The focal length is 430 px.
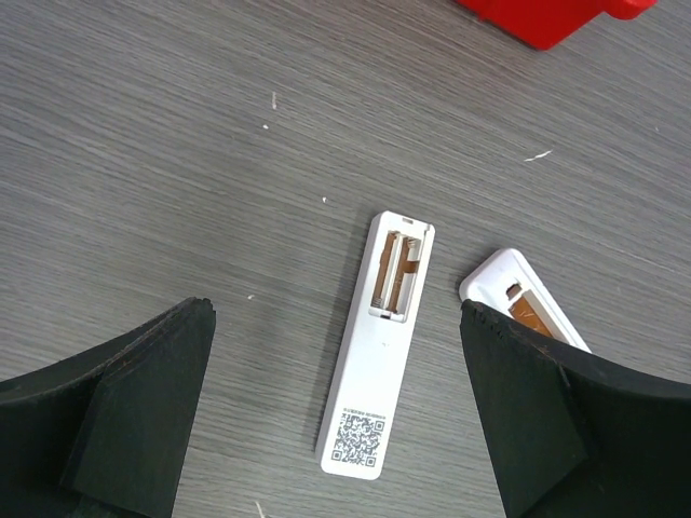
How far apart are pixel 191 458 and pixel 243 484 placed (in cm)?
3.2

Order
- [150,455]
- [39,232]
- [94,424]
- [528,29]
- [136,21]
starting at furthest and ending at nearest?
[528,29], [136,21], [39,232], [150,455], [94,424]

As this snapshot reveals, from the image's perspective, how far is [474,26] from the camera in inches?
11.60

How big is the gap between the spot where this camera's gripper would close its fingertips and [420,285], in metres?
0.107

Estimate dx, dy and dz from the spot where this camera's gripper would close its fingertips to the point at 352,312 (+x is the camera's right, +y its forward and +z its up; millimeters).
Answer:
(7, 94, -11)

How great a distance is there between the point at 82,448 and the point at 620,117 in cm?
38.1

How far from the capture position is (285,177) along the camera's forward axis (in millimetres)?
254

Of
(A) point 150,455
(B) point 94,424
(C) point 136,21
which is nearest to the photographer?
(B) point 94,424

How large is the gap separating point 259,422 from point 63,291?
0.126 meters

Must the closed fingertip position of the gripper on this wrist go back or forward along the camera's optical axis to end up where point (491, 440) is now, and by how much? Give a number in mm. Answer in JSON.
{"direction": "back", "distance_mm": 29}

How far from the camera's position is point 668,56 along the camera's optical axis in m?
0.336

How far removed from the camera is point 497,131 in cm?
29.1

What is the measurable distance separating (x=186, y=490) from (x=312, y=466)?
69 millimetres

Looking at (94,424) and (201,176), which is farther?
(201,176)

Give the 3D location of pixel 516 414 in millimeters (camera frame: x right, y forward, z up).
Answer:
(42, 104, -38)

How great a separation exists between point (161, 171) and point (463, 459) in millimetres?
251

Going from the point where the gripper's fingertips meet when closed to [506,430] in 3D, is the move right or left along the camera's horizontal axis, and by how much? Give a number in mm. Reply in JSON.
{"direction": "right", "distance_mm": 45}

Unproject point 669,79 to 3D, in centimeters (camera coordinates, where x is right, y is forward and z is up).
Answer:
(25.8, 33.4, 14.5)

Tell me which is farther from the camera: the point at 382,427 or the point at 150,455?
the point at 382,427

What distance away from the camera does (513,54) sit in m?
0.300

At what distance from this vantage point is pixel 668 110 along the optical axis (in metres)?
0.331

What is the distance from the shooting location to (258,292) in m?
0.244

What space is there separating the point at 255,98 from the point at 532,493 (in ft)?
0.783

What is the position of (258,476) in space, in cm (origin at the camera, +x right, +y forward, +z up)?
(-4.9, 23.5, -12.0)

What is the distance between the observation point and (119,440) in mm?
87

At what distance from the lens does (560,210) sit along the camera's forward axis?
11.74 inches

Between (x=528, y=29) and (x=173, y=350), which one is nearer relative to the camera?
(x=173, y=350)
